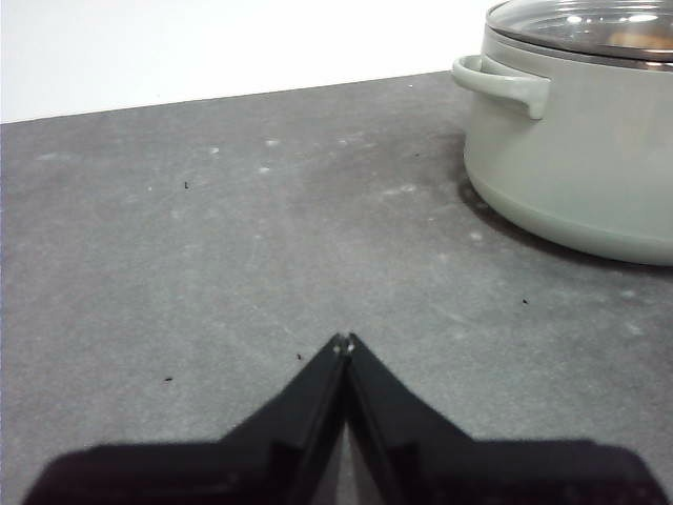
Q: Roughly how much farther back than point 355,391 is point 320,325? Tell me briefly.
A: Around 0.195 metres, I think.
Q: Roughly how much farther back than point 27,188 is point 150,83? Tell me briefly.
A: Around 0.197 metres, I think.
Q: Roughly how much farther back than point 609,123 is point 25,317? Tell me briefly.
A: Around 0.047 metres, I think.
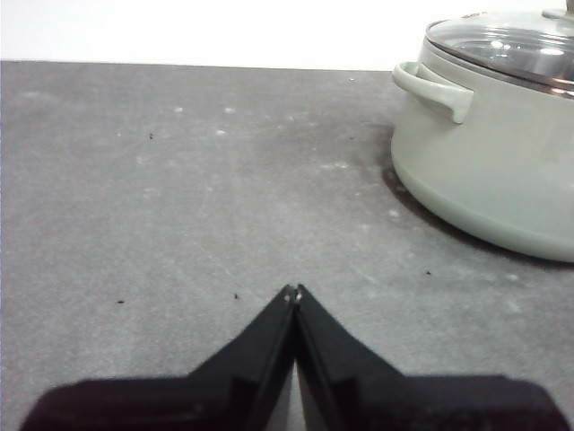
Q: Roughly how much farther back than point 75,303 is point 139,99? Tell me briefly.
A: Around 0.283 metres, I think.
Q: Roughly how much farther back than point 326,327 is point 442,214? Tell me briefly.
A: Around 0.242 metres, I think.
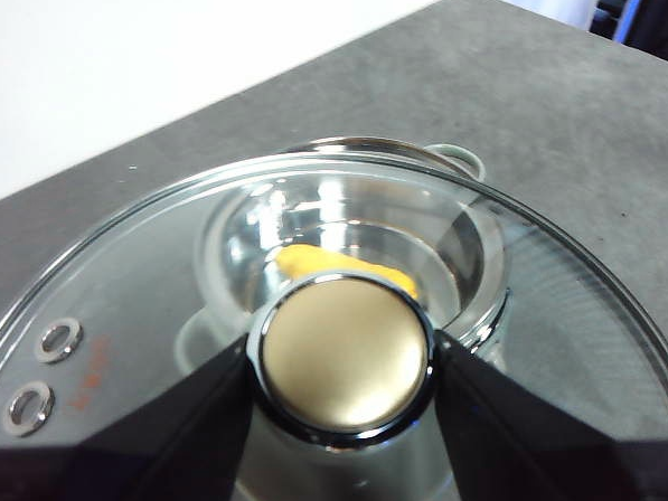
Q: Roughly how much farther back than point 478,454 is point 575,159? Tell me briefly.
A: Around 0.545 metres, I think.
